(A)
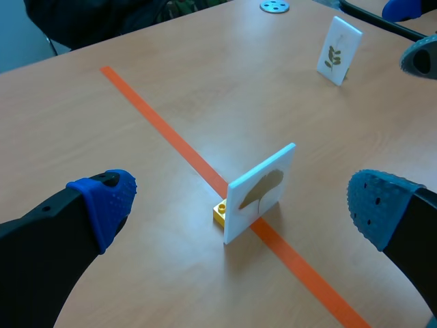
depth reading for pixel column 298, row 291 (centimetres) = 26.8
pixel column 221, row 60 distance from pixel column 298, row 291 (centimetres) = 42.1
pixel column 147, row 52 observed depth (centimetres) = 52.8
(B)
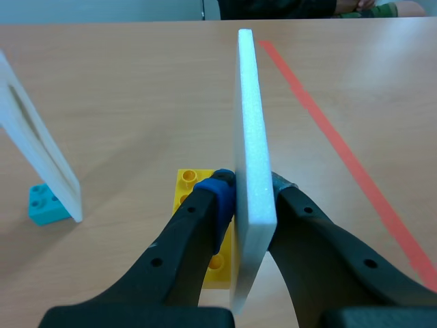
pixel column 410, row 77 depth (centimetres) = 45.0
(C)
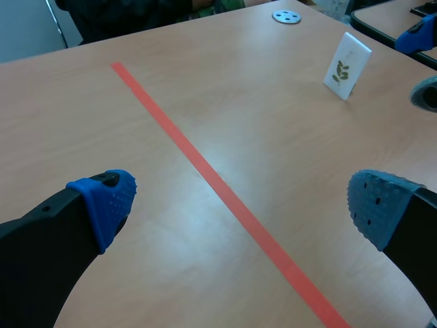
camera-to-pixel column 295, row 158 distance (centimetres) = 38.8
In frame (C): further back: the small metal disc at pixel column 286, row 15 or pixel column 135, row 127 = small metal disc at pixel column 286, row 15
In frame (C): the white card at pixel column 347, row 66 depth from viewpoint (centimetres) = 45.7
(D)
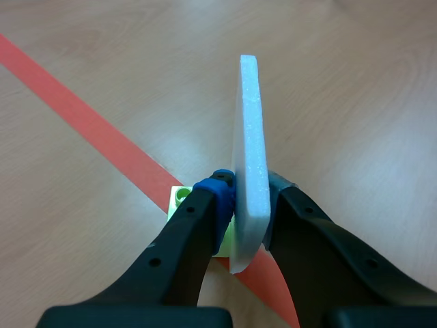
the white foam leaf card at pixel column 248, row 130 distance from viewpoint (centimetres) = 9.2
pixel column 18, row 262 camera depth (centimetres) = 13.3
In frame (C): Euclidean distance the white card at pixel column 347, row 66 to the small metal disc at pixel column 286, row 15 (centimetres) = 31.2
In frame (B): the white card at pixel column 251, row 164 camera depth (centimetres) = 8.2
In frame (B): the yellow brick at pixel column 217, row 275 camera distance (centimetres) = 12.9
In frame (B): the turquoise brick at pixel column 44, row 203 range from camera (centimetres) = 23.0
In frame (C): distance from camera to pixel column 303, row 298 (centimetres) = 27.3
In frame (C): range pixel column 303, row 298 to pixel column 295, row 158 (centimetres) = 18.8
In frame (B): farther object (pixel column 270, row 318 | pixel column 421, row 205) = pixel column 421, row 205
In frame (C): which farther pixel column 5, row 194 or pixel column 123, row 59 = pixel column 123, row 59
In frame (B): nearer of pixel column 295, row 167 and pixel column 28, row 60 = pixel column 295, row 167
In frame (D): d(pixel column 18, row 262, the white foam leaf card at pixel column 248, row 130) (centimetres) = 13.2
